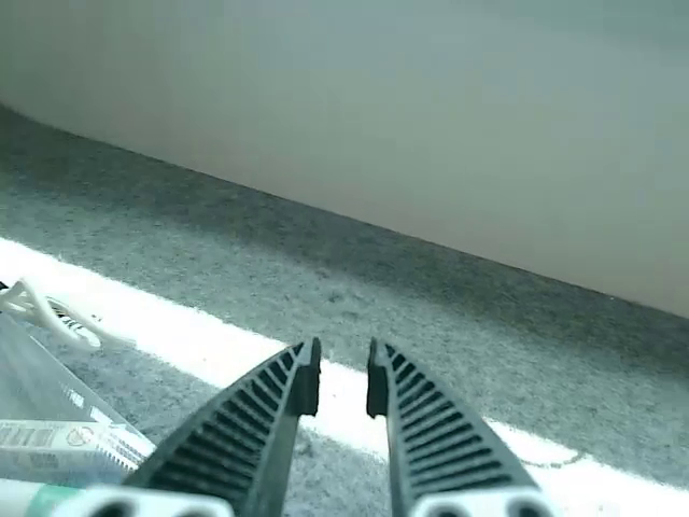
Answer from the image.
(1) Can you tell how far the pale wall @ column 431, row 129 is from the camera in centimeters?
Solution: 42.9
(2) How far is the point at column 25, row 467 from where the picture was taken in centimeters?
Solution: 21.3
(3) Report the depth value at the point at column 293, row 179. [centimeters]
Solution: 50.0
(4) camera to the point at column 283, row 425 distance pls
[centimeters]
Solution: 10.0
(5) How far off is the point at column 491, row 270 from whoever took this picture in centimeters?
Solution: 44.6
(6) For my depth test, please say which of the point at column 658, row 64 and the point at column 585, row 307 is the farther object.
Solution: point at column 585, row 307
